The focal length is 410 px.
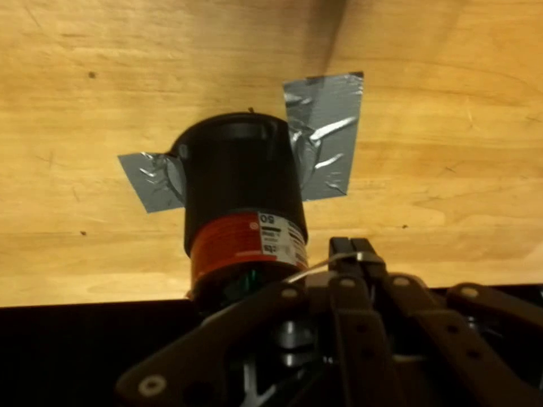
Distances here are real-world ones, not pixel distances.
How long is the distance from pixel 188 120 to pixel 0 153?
5.02 inches

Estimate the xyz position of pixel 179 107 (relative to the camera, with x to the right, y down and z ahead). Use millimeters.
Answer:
(-57, -60, 258)

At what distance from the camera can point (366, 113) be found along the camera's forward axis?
27.8cm

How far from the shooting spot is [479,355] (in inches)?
3.40

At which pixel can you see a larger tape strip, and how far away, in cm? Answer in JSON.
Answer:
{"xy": [331, 135], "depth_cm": 29.0}

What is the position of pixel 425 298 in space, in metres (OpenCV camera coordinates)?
(0.043, 0.026, 0.115)

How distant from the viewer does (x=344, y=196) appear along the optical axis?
1.160ft

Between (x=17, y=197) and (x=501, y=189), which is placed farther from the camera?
(x=501, y=189)

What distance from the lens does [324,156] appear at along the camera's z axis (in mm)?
306

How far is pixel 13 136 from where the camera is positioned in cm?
26.5

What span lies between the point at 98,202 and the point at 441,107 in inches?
10.40

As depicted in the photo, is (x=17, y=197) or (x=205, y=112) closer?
(x=205, y=112)

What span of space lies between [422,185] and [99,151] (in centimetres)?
25.6

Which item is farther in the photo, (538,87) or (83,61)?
(538,87)

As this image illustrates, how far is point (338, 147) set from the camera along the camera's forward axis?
301mm

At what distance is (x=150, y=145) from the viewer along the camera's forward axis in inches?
11.17

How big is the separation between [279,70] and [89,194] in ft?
0.579

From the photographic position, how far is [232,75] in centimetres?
24.3

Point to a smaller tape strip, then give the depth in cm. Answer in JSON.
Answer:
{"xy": [151, 183], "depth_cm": 31.4}
